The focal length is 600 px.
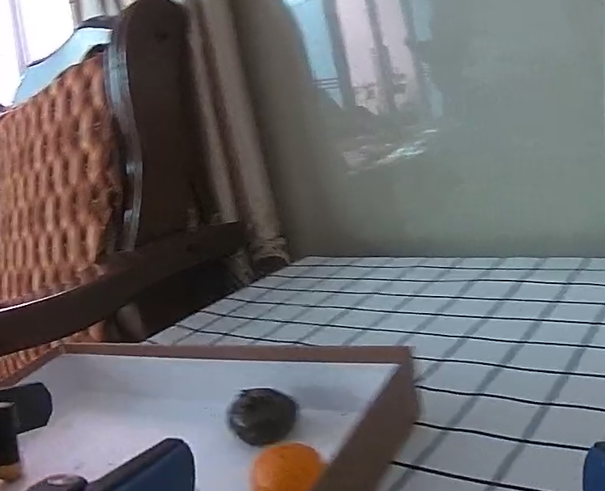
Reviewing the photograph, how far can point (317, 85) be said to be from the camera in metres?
0.77

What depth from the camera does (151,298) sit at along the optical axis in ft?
2.43

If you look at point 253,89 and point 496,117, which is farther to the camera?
point 253,89

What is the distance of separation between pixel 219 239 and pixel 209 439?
0.45 metres

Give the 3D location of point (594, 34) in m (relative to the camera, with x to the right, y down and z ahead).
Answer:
(0.282, -0.219, 0.529)

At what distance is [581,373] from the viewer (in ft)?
1.17

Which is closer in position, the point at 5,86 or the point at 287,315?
the point at 287,315

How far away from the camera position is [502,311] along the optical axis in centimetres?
48.6

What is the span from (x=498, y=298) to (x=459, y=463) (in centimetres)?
24.5

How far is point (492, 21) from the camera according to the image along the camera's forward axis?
597 mm

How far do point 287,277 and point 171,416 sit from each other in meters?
0.33

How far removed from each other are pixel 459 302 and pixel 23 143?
800 mm

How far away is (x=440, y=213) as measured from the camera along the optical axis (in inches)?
27.73

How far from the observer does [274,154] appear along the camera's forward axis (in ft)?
2.80

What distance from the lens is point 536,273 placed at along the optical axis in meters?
0.56

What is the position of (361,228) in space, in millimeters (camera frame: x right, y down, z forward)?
(76, -22, 787)

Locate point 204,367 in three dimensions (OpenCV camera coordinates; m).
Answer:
(-0.072, 0.086, 0.426)

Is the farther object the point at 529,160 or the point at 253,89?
the point at 253,89

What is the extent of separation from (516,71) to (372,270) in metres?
0.27

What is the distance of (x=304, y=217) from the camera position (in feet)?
2.78

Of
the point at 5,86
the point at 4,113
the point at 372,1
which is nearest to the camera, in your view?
the point at 372,1

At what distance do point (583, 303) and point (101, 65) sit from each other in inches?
26.72

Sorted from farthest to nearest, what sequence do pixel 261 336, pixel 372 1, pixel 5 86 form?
pixel 5 86 → pixel 372 1 → pixel 261 336
